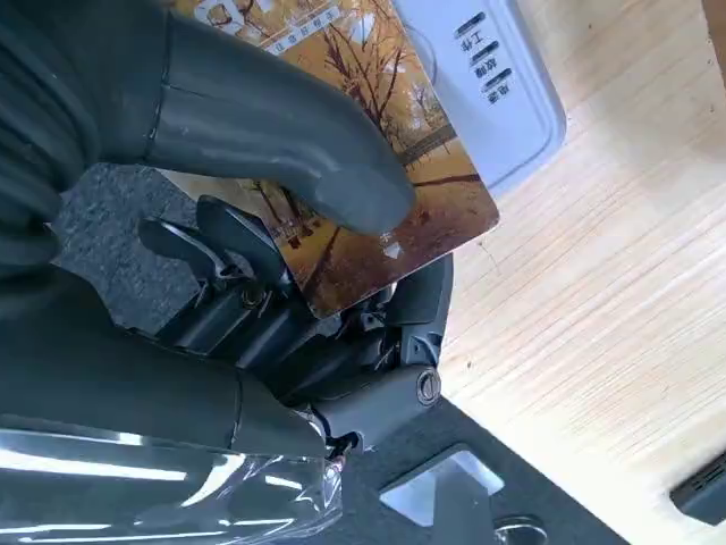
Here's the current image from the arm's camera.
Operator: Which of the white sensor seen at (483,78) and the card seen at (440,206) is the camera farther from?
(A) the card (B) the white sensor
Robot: B
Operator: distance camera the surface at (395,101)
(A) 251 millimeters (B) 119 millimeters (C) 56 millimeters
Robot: B
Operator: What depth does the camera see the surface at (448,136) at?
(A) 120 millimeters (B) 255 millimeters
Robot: A
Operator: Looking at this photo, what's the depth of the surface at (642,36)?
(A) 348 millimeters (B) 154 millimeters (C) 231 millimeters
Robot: B
